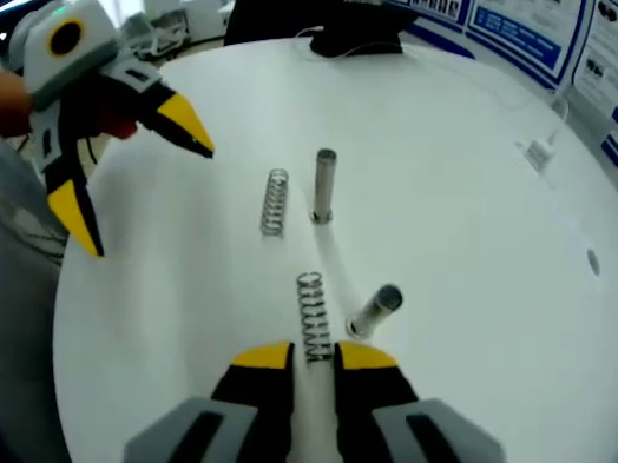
I need the actual distance from the point at [446, 275] to the point at [215, 183], not the on-screen one. Measure in inches. Round it. Answer in JSON.
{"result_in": 8}
Say which is nearer to the lens: the point at [215, 131] or the point at [446, 275]. Answer in JSON.
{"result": "point at [446, 275]"}
Tell me how far into the scene the point at [215, 183] sits, measured from the camera. Measure in inches. Round it. Answer in JSON.
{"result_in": 8}
How far does the point at [225, 112] lie from the point of view of this shot? Measure in inches. Round it. Answer in JSON.
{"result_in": 10}
